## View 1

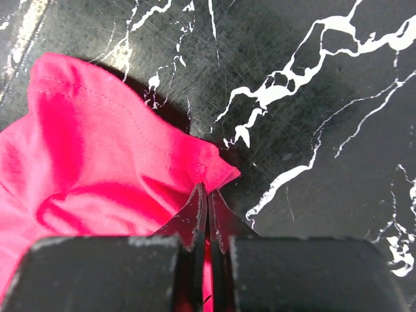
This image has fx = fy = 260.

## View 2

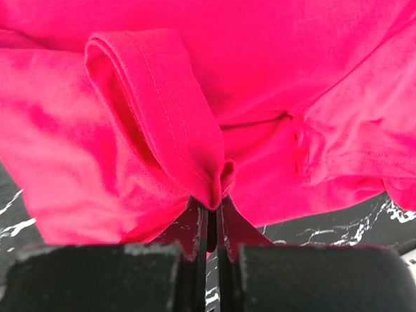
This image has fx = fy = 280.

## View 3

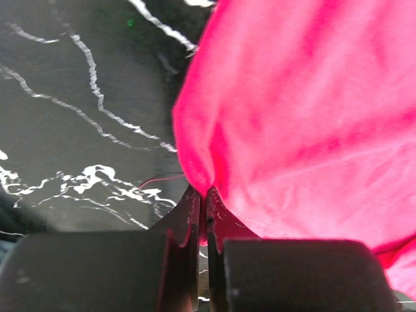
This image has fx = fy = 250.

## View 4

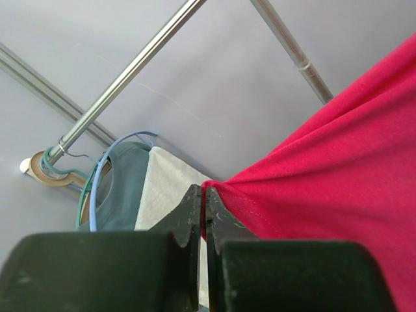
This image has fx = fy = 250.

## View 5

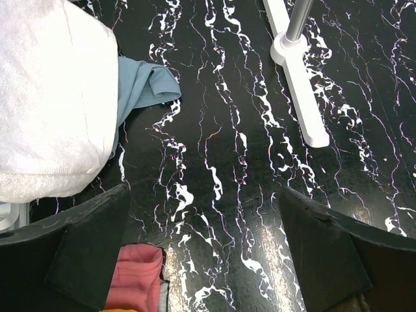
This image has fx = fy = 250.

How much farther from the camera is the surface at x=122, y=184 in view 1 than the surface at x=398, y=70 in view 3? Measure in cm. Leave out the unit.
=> 4.3
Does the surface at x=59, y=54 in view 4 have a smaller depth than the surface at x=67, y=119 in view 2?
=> no
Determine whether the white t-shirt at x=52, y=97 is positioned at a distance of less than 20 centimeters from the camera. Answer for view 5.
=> no
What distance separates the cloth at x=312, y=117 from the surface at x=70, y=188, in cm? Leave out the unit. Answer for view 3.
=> 14.1
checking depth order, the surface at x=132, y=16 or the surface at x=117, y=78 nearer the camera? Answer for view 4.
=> surface at x=117, y=78
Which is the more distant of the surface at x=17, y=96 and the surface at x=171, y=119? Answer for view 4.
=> surface at x=171, y=119
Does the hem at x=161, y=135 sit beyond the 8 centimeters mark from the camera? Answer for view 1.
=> yes
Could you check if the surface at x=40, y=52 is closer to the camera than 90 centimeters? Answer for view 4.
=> yes
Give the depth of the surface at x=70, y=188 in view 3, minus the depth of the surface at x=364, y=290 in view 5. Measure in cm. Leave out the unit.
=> 8.0
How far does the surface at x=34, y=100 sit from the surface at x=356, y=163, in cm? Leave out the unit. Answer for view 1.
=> 18.0
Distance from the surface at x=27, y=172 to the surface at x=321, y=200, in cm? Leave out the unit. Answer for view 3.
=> 17.4
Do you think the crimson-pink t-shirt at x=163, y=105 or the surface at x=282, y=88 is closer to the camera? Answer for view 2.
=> crimson-pink t-shirt at x=163, y=105
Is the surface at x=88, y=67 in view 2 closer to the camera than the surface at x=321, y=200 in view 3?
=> yes
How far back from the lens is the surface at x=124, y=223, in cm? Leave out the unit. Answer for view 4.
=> 48.5
